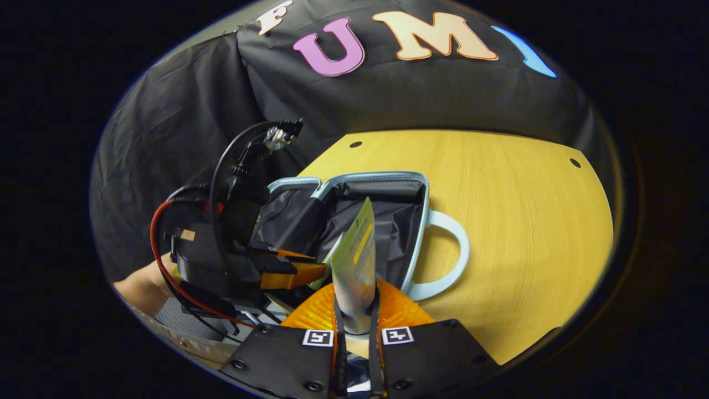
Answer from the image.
Prompt: Find the distance between the white-green squeeze tube @ (354, 260) and the camera. I need it in mm. Answer in a sentence.
Response: In this image, the depth of the white-green squeeze tube @ (354, 260) is roughly 91 mm.

Prompt: Next: the point at (337, 134) or the point at (483, 177), which is closer to the camera? Answer in a sentence.
Response: From the camera's viewpoint, the closer of the point at (337, 134) and the point at (483, 177) is the point at (483, 177).

Prompt: Between the point at (332, 225) and the point at (328, 152), which is at greater depth? Answer in a sentence.
Response: Of the point at (332, 225) and the point at (328, 152), the more distant from the viewpoint is the point at (328, 152).

Prompt: Is it the point at (343, 210) or the point at (444, 201) that's farther from the camera? Answer in a sentence.
Response: From the camera's viewpoint, the farther of the point at (343, 210) and the point at (444, 201) is the point at (343, 210).

Prompt: What's the camera depth reading for the point at (386, 259) (mm)? Answer in a sentence.
Response: In this image, the depth of the point at (386, 259) is roughly 281 mm.

Prompt: How distant is the point at (328, 152) from the white-green squeeze tube @ (354, 260) (mm)? Answer in a sentence.
Response: Going straight from the white-green squeeze tube @ (354, 260) to the point at (328, 152) covers 710 mm.

Prompt: How much distance lies between the point at (483, 177) and the point at (444, 201), point to point (mm)? Answer in a sentence.
Response: The point at (483, 177) and the point at (444, 201) are 147 mm apart.

